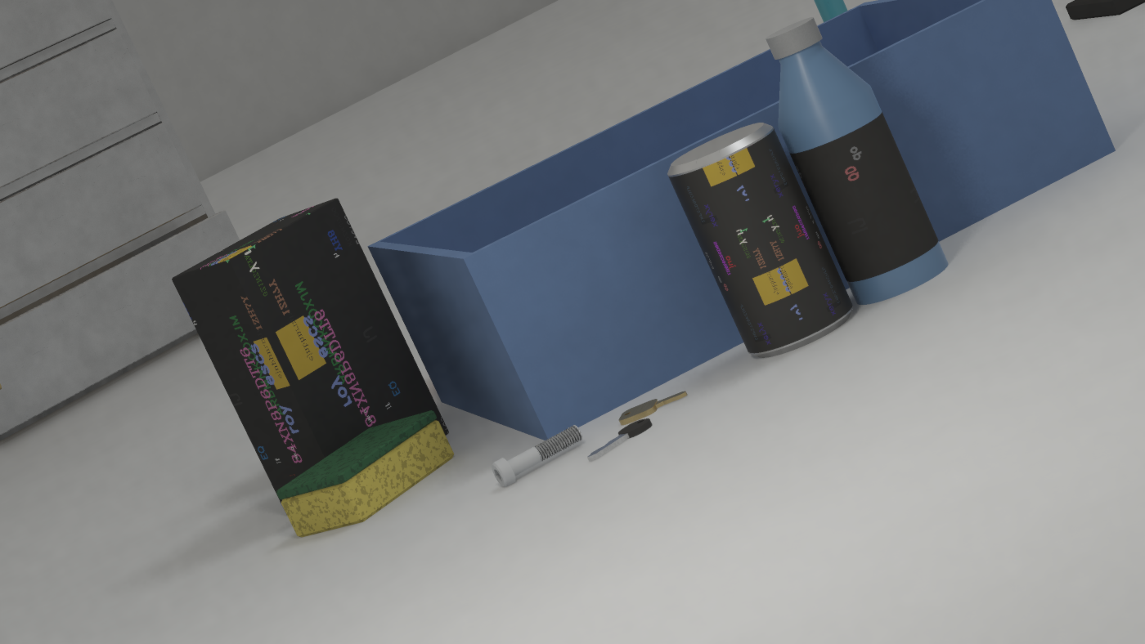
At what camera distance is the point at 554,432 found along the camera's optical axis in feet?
5.387

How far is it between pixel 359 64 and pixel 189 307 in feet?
13.290

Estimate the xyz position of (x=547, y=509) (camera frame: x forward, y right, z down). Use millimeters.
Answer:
(1478, -13, 99)

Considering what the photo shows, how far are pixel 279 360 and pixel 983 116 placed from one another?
17.99 inches

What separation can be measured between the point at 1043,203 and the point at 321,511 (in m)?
0.470

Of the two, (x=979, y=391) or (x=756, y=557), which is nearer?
(x=756, y=557)

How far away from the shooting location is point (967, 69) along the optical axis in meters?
1.697

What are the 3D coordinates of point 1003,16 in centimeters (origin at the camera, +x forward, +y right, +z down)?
(170.1, 26.2, -18.6)

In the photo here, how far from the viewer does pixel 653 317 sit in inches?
65.11

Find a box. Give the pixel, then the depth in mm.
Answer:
(303,339), 1740 mm

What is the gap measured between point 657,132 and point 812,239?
1.268ft

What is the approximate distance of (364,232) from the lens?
323.4 cm

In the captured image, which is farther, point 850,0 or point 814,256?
point 850,0

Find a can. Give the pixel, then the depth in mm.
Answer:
(761, 240), 1570 mm

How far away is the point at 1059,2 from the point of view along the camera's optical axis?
248.0 centimetres

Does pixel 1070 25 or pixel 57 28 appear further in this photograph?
pixel 57 28

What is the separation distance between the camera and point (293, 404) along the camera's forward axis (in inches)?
68.18

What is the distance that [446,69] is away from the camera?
5.487 m

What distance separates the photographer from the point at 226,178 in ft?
17.279
